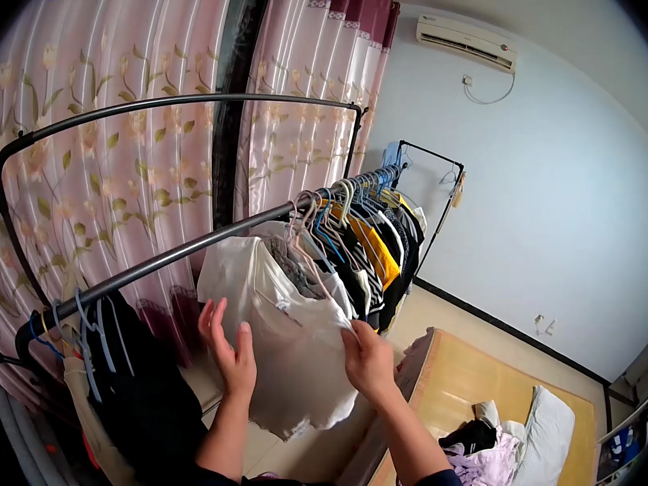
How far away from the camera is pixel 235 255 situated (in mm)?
451

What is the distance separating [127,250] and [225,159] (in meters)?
0.598

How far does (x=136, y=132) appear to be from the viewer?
506 millimetres

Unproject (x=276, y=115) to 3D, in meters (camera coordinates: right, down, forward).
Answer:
(-0.210, -0.560, 0.980)

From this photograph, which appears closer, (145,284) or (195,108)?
(195,108)

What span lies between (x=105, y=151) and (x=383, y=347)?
0.898 meters

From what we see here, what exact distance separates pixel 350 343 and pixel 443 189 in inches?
70.77

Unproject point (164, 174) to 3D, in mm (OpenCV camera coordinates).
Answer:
(-548, -237, 705)

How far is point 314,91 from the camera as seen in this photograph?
3.805 feet

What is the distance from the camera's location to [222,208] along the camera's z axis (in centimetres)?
116.8

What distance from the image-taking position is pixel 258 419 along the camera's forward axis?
64.3cm

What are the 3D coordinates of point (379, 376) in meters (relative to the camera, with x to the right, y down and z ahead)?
(0.076, 0.182, 0.299)

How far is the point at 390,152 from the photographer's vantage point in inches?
74.01

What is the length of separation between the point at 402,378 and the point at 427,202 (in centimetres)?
141.8

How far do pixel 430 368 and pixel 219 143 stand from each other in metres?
1.475

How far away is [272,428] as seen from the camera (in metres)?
0.625

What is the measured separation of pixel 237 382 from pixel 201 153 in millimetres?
778

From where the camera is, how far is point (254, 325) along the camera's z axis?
0.478m

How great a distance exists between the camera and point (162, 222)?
2.653 feet
